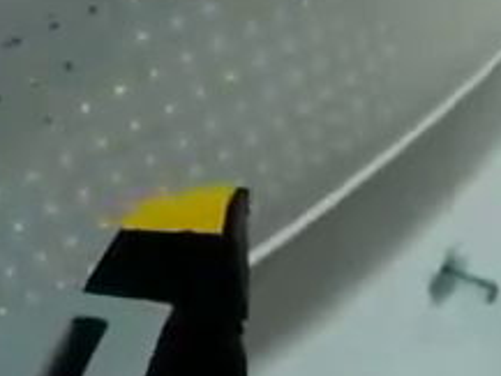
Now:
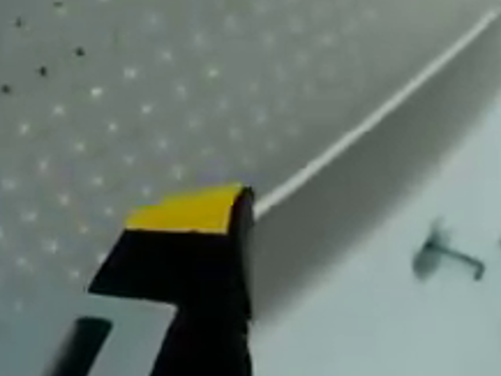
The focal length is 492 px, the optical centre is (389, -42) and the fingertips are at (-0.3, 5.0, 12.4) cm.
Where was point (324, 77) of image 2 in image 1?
[346, 110]
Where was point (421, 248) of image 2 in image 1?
[437, 272]
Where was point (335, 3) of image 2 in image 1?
[357, 43]
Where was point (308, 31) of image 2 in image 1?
[332, 69]
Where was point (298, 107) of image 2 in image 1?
[322, 136]
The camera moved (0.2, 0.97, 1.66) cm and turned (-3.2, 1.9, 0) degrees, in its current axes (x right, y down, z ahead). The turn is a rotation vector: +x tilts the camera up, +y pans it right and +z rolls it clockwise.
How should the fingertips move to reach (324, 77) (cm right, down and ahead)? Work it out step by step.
Same point in image 1: (346, 110)
Lens distortion: small
Corrected for the turn = (346, 110) rotated by (3.2, -1.9, 0) degrees = (330, 81)
Parallax in x = 330 - 324 = 6 px, too small to triangulate
Depth by eye ≈ 38.4 cm
Right of the camera ≈ -5.2 cm
Down from the camera ≈ 9.5 cm
From the fingertips = (right, down, depth) - fingertips = (-5.2, 9.5, 38.4) - (-0.3, 5.0, 12.4) = (-4.9, 4.5, 26.0) cm
Between the fingers? no
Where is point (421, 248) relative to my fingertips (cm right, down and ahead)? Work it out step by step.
Same point in image 1: (437, 272)
Lens distortion: too large to triangulate
Depth by eye ≈ 28.4 cm
Right of the camera ≈ 2.1 cm
Down from the camera ≈ 19.1 cm
From the fingertips = (right, down, depth) - fingertips = (2.1, 19.1, 28.4) - (-0.3, 5.0, 12.4) = (2.4, 14.1, 16.0) cm
Between the fingers? no
